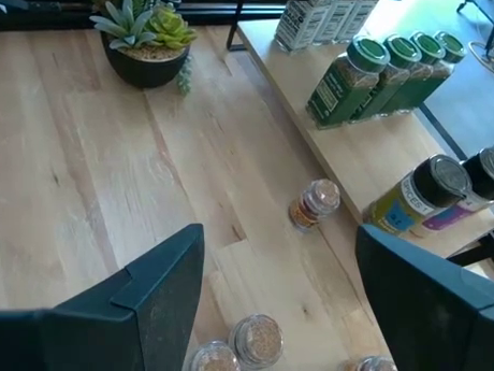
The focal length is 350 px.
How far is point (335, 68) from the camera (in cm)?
37.6
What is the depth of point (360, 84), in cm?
36.8
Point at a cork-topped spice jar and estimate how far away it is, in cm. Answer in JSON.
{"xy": [217, 353], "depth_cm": 25.0}
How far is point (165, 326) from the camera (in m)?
0.071
